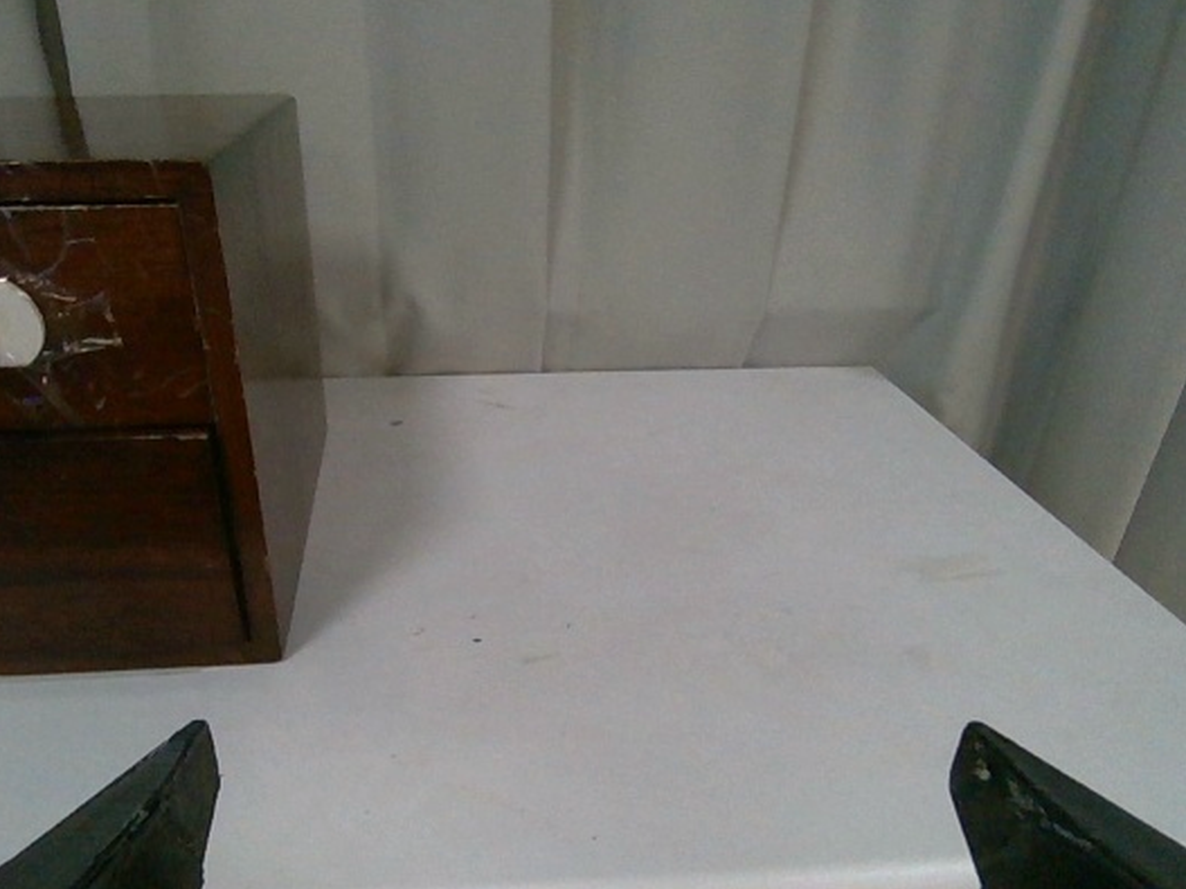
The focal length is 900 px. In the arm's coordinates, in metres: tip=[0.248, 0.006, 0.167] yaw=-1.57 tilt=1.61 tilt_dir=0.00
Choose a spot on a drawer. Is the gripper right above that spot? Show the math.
Drawer: pixel (5, 552)
Spot straight below the gripper: below the image
Error right in the image: about -0.207 m
Error up in the image: about 0.238 m
Image right, in the arm's axes = (cos(yaw), sin(yaw)) = (cos(-1.57), sin(-1.57)) = (0.001, -1.000)
Image up, in the arm's axes = (-sin(yaw), cos(yaw)) = (1.000, 0.001)
Move = error right * image right + error up * image up = -0.207 * (0.001, -1.000) + 0.238 * (1.000, 0.001) = (0.238, 0.207) m
New position = tip + move = (0.248, 0.006) + (0.238, 0.207) = (0.486, 0.213) m
Distance to move = sqrt(0.238^2 + 0.207^2) = 0.315 m
Lined up (within 0.02 m)? 0.315 >= 0.02, so no
